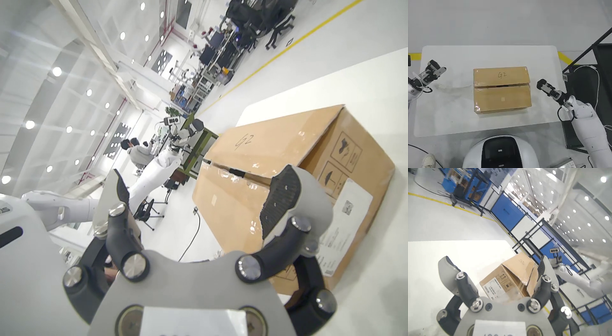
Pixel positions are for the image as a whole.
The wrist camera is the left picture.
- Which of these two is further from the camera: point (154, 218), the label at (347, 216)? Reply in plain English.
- It would be point (154, 218).
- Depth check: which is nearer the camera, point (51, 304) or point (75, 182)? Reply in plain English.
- Point (51, 304) sits closer.
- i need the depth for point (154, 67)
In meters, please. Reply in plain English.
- I'd estimate 5.93m.
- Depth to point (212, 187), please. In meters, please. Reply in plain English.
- 0.34m, roughly.
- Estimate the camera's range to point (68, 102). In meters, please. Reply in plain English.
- 4.10m or so.
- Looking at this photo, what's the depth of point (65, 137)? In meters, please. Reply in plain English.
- 4.49m or so.
